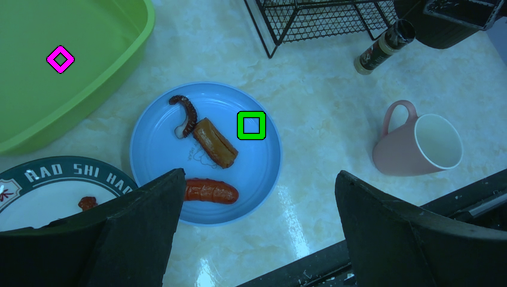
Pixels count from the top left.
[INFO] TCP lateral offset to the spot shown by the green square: 1.0 centimeters left
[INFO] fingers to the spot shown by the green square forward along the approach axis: 19.1 centimeters
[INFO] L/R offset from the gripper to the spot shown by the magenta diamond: 27.0 centimeters left
